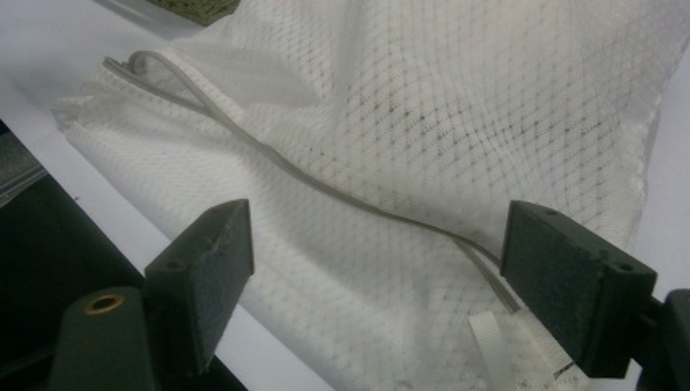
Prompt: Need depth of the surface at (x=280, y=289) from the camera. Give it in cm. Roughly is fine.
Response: 18 centimetres

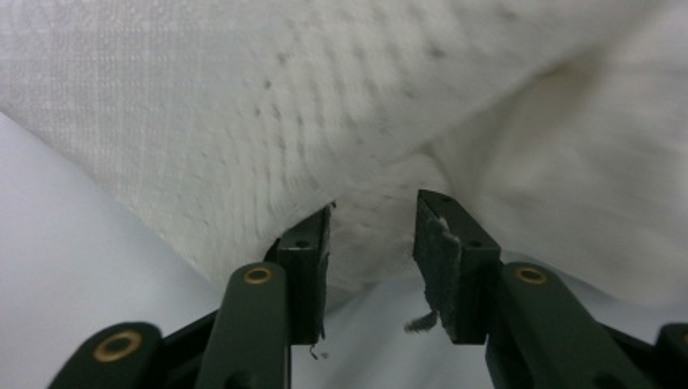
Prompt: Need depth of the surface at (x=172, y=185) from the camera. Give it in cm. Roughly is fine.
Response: 10 centimetres

